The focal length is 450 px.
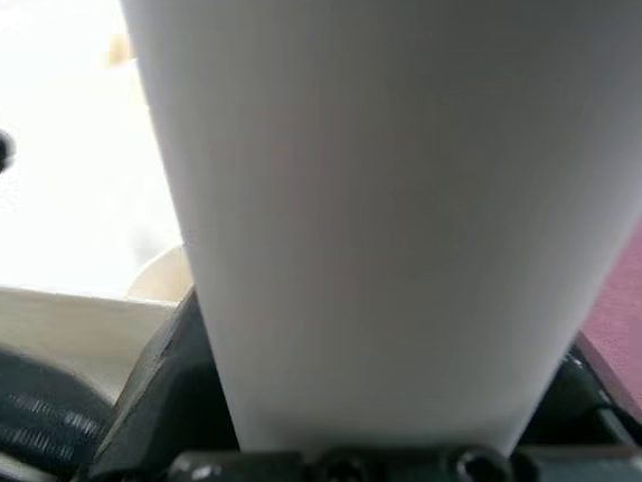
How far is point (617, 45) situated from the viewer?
0.132 ft

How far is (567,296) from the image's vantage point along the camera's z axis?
0.193 feet

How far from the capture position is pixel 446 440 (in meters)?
0.068

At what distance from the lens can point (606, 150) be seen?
0.046 metres

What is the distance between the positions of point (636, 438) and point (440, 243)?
1.71 inches

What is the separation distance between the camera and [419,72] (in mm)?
39

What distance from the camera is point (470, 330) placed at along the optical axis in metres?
0.057

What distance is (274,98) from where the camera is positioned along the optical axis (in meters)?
0.043

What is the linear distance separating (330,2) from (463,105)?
0.015m

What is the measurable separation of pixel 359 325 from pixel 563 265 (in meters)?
0.025

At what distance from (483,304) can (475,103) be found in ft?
0.082

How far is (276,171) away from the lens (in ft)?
0.156

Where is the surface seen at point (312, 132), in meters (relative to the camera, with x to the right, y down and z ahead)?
(-0.001, -0.011, 0.044)

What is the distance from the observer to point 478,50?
0.125ft

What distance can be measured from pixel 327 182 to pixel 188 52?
0.065ft

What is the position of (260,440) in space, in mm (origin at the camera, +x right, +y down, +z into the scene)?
(-9, 28, 65)

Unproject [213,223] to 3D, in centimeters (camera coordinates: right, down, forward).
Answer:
(-1.4, -0.2, 5.7)
